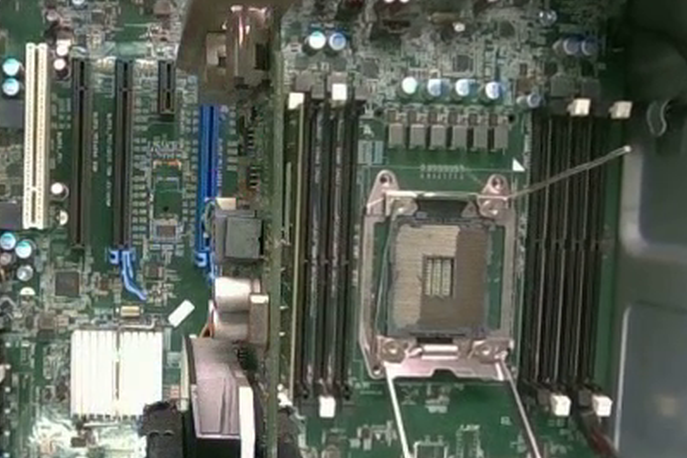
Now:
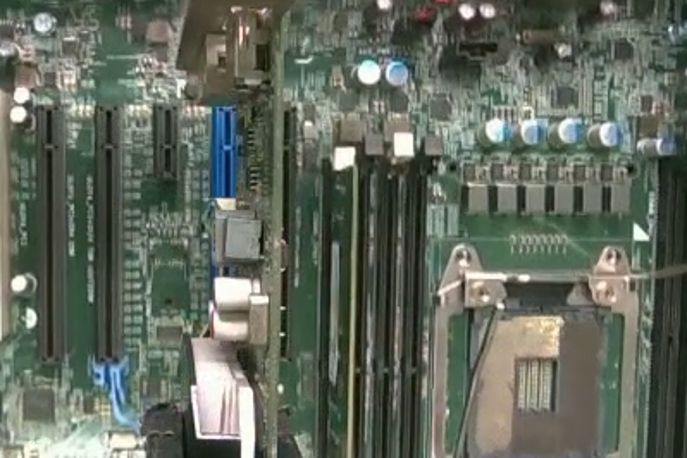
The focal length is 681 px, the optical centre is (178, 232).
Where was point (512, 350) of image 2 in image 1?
[421, 250]
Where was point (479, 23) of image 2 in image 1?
[399, 6]
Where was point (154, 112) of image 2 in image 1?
[158, 66]
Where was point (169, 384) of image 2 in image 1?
[165, 269]
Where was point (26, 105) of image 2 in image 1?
[65, 58]
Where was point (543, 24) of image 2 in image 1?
[448, 9]
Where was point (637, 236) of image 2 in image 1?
[515, 168]
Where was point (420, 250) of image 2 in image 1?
[353, 173]
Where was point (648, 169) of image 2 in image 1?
[524, 118]
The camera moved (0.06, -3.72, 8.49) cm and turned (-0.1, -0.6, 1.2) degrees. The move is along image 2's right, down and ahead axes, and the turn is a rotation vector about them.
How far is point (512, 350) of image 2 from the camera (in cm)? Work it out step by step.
Match in image 1: (421, 250)
Lens distortion: small
With the camera's turn undone = (421, 250) rotated by (0.1, 0.6, -1.2) degrees = (429, 244)
Shift in y = 244 - 350 = -106 px
Pixels from centre = 244 - 232 = 12 px
Depth = (focal length * move down - pixels from centre * move ahead) / shift = (681 * (-3.72) - 12 * 8.49) / (-106) = (-2533.32 - 101.88) / (-106) = -2635.2 / (-106) = 24.9 cm
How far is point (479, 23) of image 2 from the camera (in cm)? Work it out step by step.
Match in image 1: (399, 6)
Lens distortion: small
With the camera's turn undone = (399, 6) rotated by (0.1, 0.6, -1.2) degrees = (402, -1)
Shift in x = 402 - 479 = -77 px
Pixels from centre = 402 - 178 = 224 px
Depth = (focal length * move right - pixels from centre * move ahead) / shift = (681 * 0.06 - 224 * 8.49) / (-77) = (40.86 - 1901.76) / (-77) = -1860.9 / (-77) = 24.2 cm
